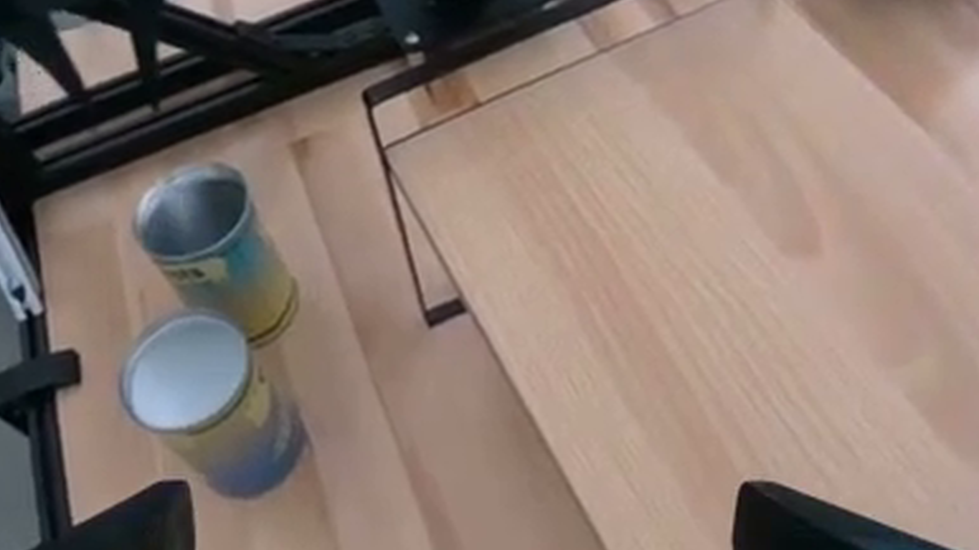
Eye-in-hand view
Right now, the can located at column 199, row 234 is 0.385 m from the gripper tips.
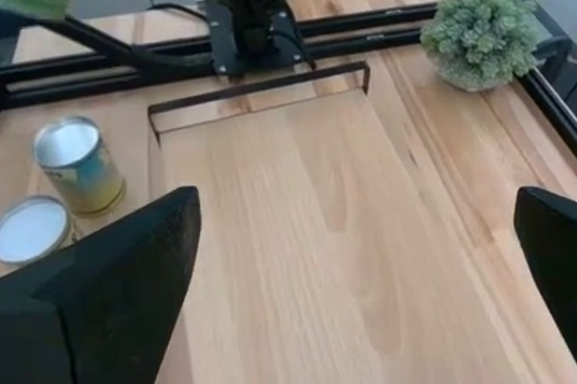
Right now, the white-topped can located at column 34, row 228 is 0.418 m from the gripper tips.
